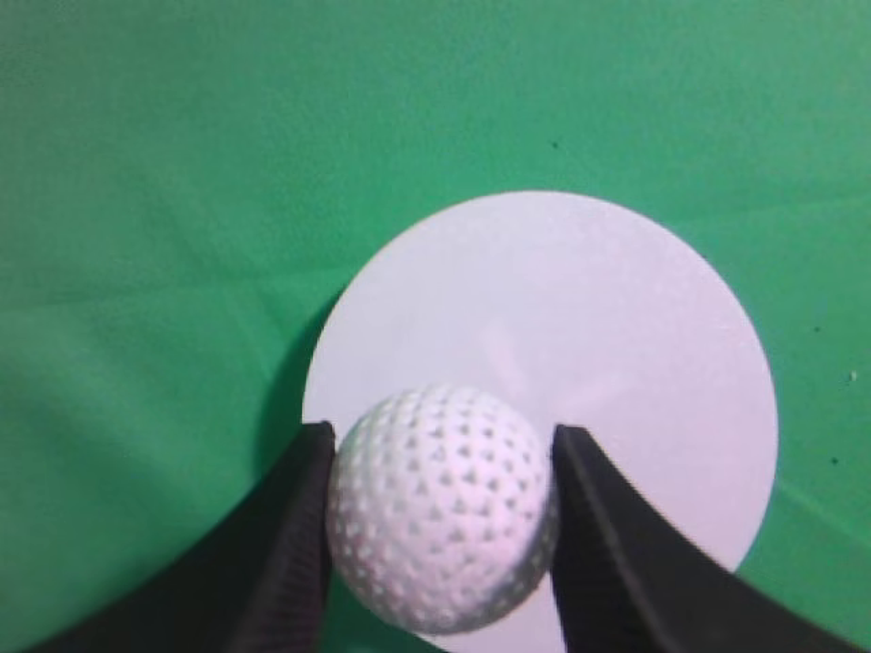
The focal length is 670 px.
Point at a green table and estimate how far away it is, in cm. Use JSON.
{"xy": [165, 204], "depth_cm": 21.1}
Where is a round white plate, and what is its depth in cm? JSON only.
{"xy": [599, 328], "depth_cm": 18.0}
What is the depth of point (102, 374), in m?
0.208
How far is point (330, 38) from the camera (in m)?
0.208
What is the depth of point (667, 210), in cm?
18.5
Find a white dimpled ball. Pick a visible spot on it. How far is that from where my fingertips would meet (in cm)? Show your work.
Where the fingertips would meet: at (448, 479), depth ≈ 12.0 cm
White dimpled ball: at (442, 508), depth ≈ 9.6 cm
Ahead = object depth - fingertip depth = 9.6 - 12.0 = -2.4 cm
Right of the fingertips ≈ -0.1 cm
Down from the fingertips ≈ -0.2 cm
Distance = √(ahead² + right² + down²) = √((-2.4)² + (-0.1)² + (-0.2)²) = 2.4 cm
